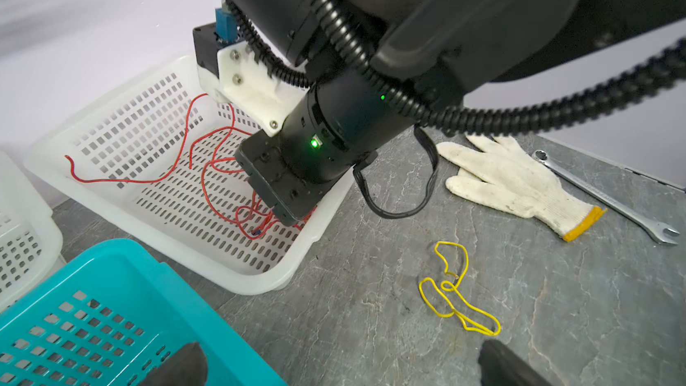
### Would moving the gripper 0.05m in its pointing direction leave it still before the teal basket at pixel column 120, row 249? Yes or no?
yes

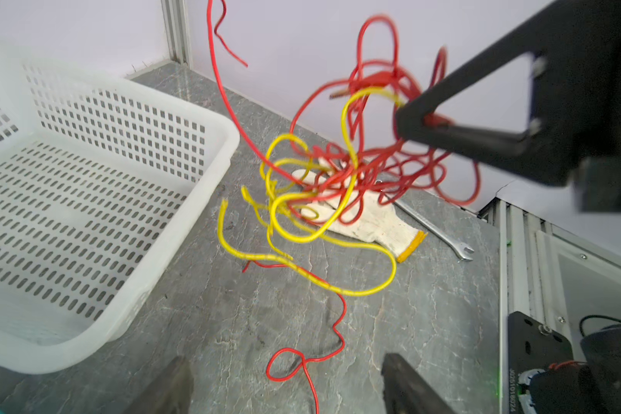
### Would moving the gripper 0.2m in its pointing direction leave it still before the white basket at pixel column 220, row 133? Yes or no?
yes

